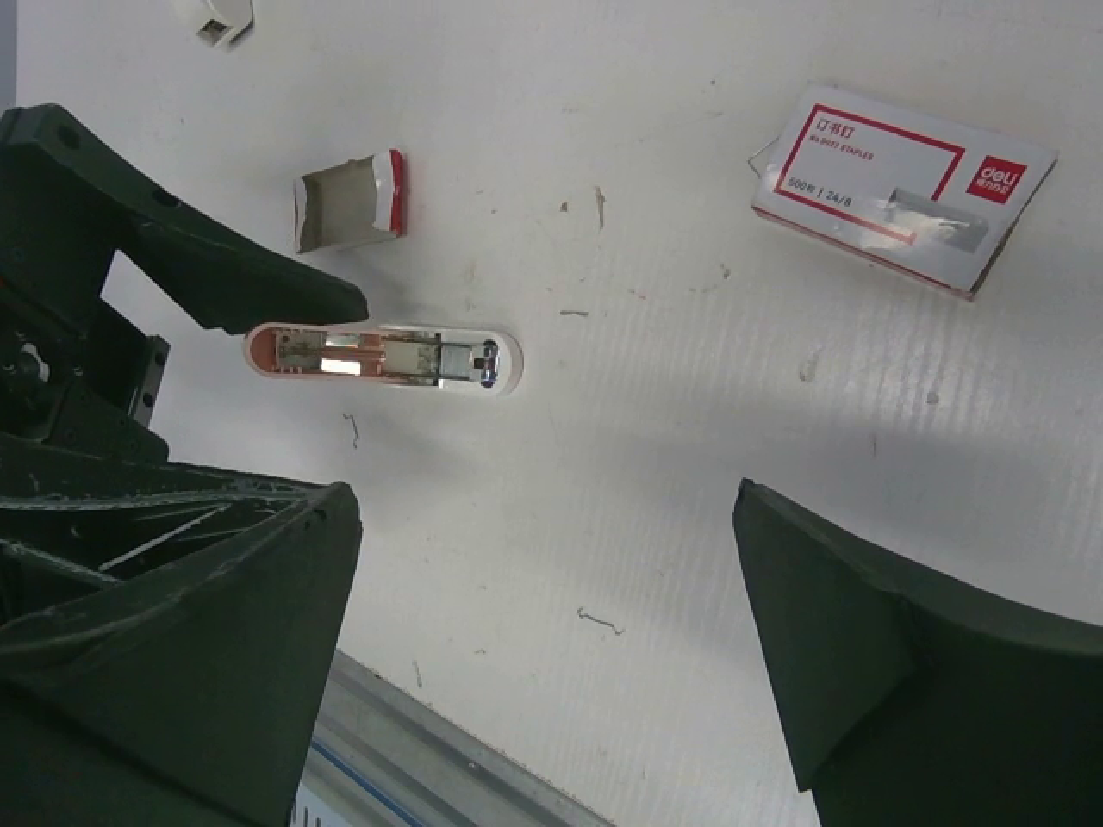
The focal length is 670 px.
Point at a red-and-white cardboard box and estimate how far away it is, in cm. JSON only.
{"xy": [924, 193], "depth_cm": 18.0}
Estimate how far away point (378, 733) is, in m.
0.34
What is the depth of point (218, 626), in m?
0.09
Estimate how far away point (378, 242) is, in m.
0.32
